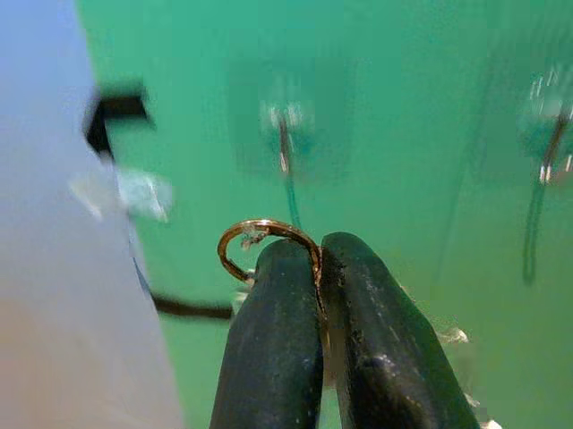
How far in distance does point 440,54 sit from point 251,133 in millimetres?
83

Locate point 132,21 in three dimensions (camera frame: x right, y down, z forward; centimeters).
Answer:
(-6.7, -8.2, 15.7)

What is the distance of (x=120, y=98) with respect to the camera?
0.176 m

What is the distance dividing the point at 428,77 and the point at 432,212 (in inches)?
2.26

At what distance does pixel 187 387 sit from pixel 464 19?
0.292 meters

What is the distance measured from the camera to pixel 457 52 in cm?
13.1

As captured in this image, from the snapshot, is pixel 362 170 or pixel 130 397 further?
pixel 130 397

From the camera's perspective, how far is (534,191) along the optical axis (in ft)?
0.478

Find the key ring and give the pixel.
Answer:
(260, 234)

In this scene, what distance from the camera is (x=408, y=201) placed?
0.161 m

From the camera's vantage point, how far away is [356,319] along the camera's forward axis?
0.063 meters

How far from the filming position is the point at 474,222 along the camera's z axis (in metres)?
0.158

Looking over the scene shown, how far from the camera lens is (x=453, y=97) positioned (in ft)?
0.454

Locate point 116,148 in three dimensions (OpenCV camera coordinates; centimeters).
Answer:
(-9.0, -3.2, 19.1)

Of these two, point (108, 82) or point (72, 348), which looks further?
point (72, 348)

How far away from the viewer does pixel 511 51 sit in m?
0.127

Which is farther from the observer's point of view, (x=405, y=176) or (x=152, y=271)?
(x=152, y=271)

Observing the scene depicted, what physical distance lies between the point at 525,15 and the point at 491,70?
0.060ft
